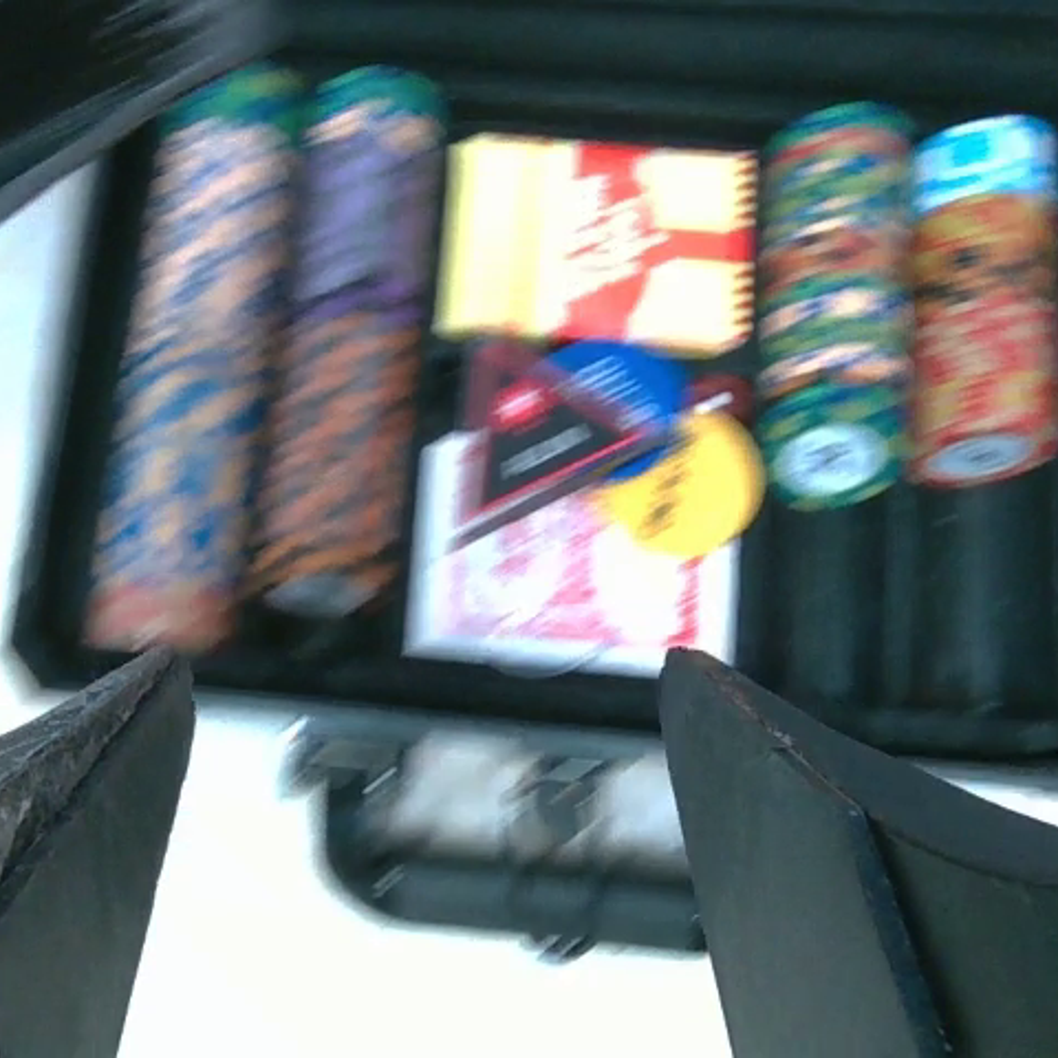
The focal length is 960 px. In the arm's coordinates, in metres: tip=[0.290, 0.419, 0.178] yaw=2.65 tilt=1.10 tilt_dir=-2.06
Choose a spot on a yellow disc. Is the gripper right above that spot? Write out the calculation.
Yellow disc: at (686, 505)
Where the gripper would land: (442, 706)
Offset right in the picture: about 0.073 m
Offset up in the picture: about 0.060 m
Picture right, in the arm's axes = (cos(yaw), sin(yaw)) = (cos(2.65), sin(2.65)) = (-0.882, 0.472)
Picture up, in the arm's axes = (-sin(yaw), cos(yaw)) = (-0.472, -0.882)
Move = offset right * picture right + offset up * picture up = 0.073 * (-0.882, 0.472) + 0.060 * (-0.472, -0.882) = (-0.093, -0.018) m
Goal = tip + move = (0.290, 0.419) + (-0.093, -0.018) = (0.197, 0.401) m
Distance to move = sqrt((-0.093)^2 + (-0.018)^2) = 0.095 m
Lined up (within 0.02 m)? 0.095 >= 0.02, so no
